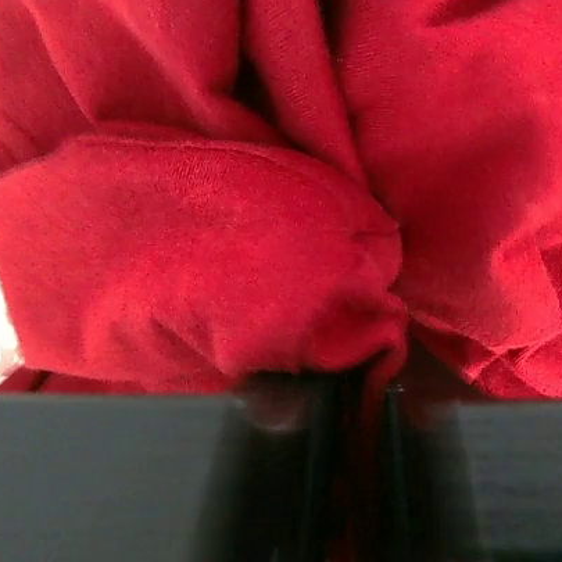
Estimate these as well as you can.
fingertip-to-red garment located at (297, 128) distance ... 6 cm
